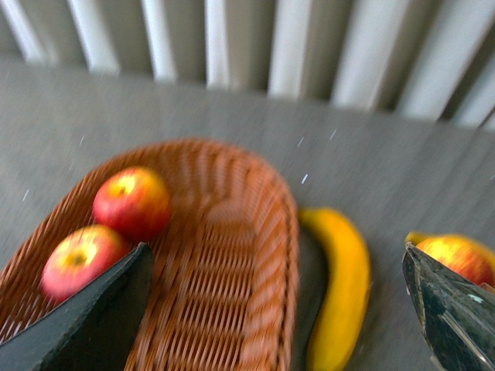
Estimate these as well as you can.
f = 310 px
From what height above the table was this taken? 30 centimeters
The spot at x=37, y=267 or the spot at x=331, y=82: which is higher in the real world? The spot at x=37, y=267
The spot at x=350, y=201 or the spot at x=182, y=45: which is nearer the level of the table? The spot at x=350, y=201
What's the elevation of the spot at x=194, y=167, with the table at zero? 5 centimeters
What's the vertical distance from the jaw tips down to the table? 21 centimeters
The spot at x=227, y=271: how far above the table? 2 centimeters
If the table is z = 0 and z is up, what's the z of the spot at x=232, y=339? 2 centimeters
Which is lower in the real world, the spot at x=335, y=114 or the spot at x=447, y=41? The spot at x=335, y=114
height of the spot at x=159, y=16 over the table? 13 centimeters
